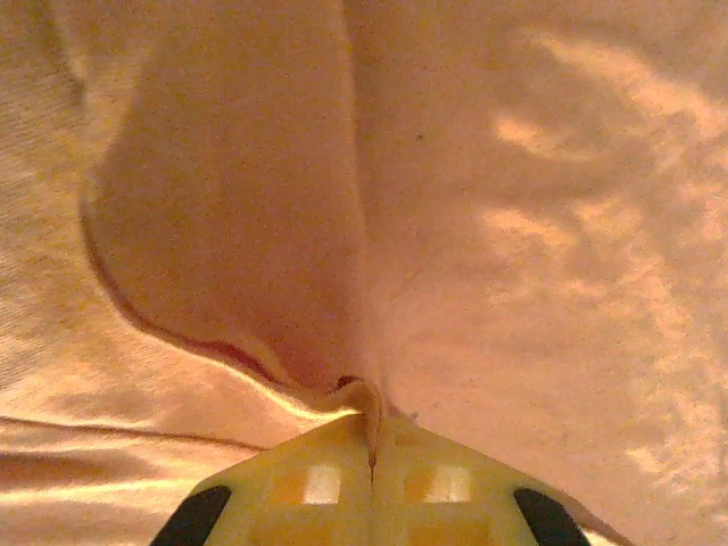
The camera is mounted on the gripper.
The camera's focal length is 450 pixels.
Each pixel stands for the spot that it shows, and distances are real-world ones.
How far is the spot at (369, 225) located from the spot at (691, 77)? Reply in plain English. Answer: The 3D distance between the spot at (369, 225) and the spot at (691, 77) comes to 10.7 cm.
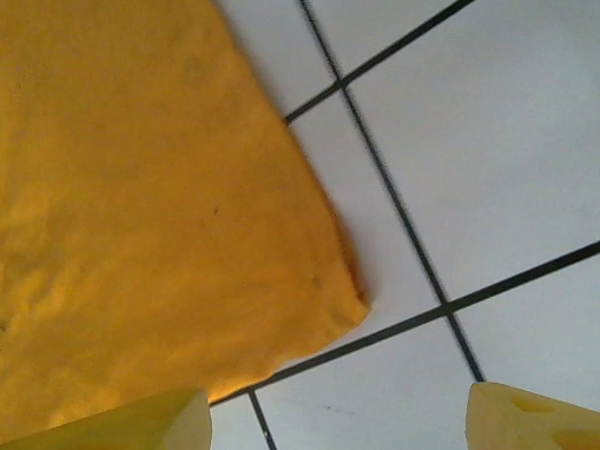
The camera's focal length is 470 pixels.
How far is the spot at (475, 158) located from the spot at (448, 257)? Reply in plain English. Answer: The 3D distance between the spot at (475, 158) and the spot at (448, 257) comes to 3.7 cm.
